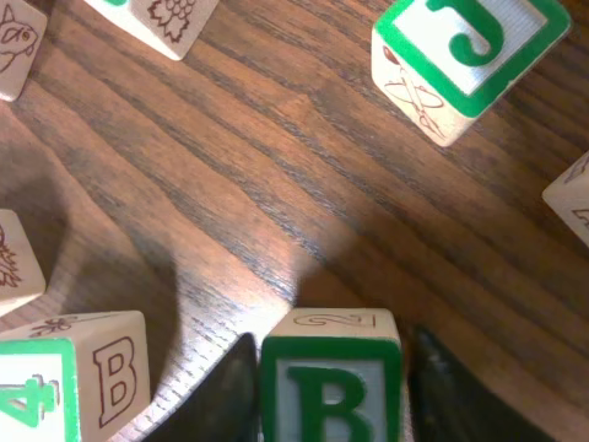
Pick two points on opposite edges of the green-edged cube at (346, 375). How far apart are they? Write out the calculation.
Physical size ~ 2.9 cm
Edge pixels: (261, 375), (401, 375)
Size in the image = 401 - 261 = 140 px
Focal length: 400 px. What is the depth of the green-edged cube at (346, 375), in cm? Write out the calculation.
Depth = focal length * physical size / size in the image = 400 * 2.9 / 140 = 8.3 cm
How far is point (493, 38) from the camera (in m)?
0.08
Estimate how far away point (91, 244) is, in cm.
12.4
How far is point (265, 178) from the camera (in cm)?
11.8
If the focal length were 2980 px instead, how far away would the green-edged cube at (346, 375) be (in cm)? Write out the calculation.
Depth = focal length * physical size / size in the image = 2980 * 2.9 / 140 = 61.7 cm
